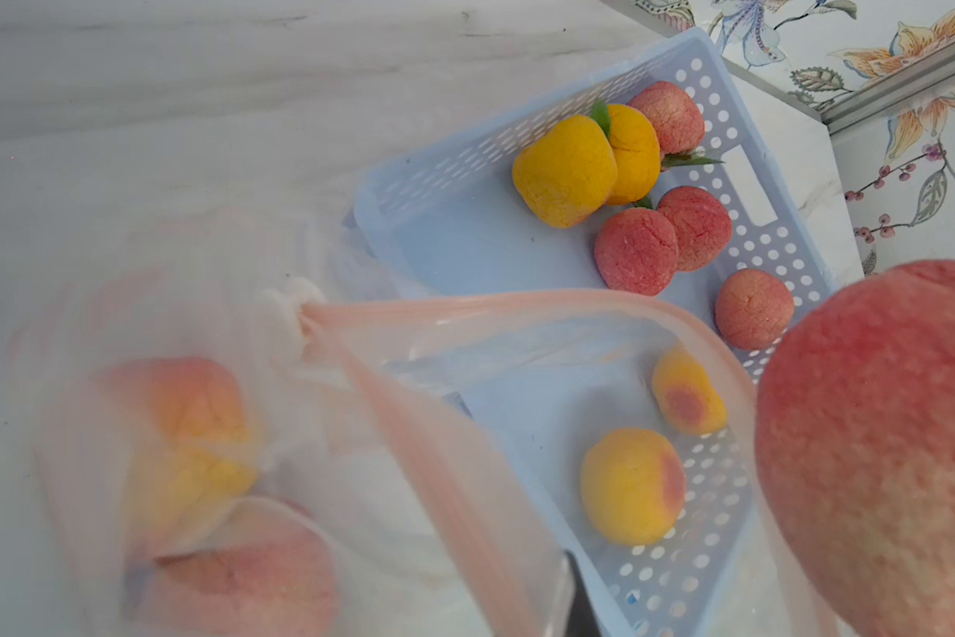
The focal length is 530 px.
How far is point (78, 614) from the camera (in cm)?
18.3
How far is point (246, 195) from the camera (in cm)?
25.2
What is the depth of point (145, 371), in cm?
19.7
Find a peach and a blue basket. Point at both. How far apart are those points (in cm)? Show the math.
Peach: pixel (665, 102), depth ≈ 38.2 cm
Blue basket: pixel (447, 223), depth ≈ 31.1 cm
Difference across the image ≈ 17.1 cm
Depth difference = 38.2 - 31.1 = 7.1 cm
Total distance = sqrt(difference across the image^2 + depth difference^2) = sqrt(17.1^2 + 7.1^2) = 18.5 cm
